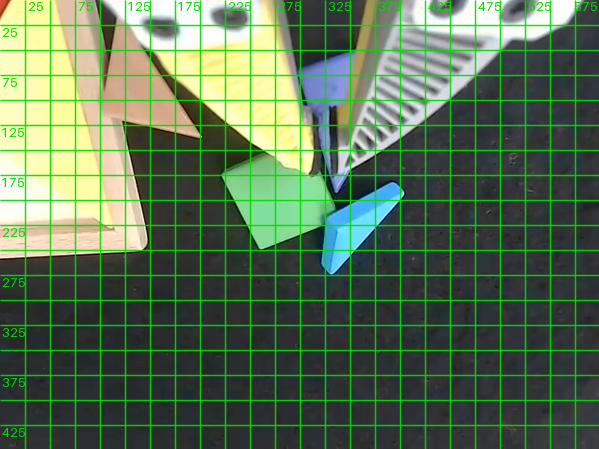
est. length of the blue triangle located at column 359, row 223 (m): 0.039
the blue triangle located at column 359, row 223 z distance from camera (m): 0.165
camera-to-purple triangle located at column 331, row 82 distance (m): 0.149
